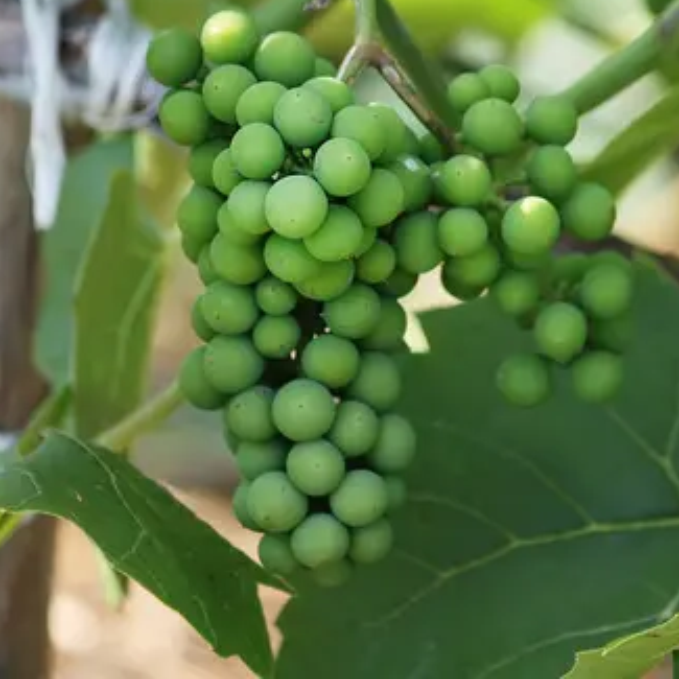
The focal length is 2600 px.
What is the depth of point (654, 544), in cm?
63.0
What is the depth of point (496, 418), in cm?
63.0
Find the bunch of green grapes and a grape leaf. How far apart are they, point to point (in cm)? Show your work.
Bunch of green grapes: at (295, 287), depth ~ 50.9 cm
Grape leaf: at (115, 310), depth ~ 70.0 cm
Offset across the image ~ 5.8 cm
Depth offset = 70.0 - 50.9 = 19.1 cm
Straight-line distance = sqrt(offset across the image**2 + depth offset**2) = sqrt(5.8**2 + 19.1**2) = 20.0 cm
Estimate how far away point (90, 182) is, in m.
0.728
